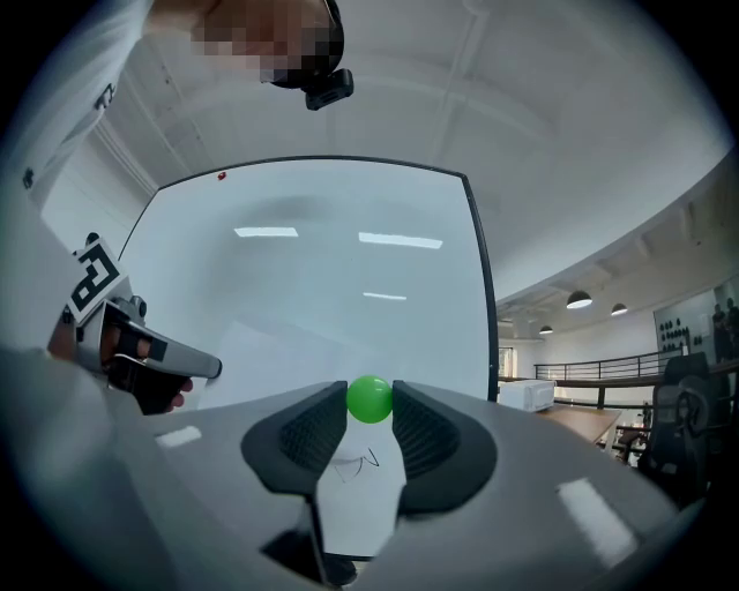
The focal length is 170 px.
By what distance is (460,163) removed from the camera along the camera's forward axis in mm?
2002

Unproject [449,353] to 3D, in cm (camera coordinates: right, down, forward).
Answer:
(12.6, 9.7, 25.4)

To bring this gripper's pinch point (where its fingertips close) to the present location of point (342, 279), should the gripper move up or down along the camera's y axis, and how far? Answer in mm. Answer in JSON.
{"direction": "up", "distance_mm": 74}

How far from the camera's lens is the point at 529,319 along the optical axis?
2.816 meters

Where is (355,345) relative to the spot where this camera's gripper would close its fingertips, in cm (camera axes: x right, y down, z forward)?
(-1.5, 2.6, 14.5)

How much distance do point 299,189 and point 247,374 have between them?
1.270ft

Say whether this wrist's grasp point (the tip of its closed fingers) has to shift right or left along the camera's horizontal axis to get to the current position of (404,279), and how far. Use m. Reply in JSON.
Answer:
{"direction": "right", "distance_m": 0.066}

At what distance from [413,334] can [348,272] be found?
14.5 centimetres

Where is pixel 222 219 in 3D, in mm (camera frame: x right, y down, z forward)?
(-346, -171, 321)

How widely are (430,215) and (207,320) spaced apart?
0.484 meters

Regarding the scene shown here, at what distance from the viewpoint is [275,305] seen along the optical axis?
265mm

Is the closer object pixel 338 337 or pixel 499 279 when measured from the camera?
pixel 338 337

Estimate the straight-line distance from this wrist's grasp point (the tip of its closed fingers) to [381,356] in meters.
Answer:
0.150

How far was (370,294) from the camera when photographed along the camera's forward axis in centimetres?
27.9

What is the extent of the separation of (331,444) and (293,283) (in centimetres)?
24.7

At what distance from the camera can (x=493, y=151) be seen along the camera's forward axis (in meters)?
1.715

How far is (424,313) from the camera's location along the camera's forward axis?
0.896 feet

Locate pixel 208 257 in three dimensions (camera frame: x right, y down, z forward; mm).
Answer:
(-341, -74, 288)

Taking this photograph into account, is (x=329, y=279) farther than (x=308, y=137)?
No

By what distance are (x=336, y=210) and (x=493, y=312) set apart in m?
0.360

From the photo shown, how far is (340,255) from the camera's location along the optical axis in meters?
0.299

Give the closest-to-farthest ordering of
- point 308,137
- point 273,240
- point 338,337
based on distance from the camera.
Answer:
point 338,337, point 273,240, point 308,137

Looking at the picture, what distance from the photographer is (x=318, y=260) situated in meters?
0.294

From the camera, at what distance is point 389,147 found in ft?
6.336

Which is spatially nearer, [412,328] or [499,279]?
[412,328]

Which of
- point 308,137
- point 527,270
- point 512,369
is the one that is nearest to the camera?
point 308,137

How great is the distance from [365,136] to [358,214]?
2.390 m
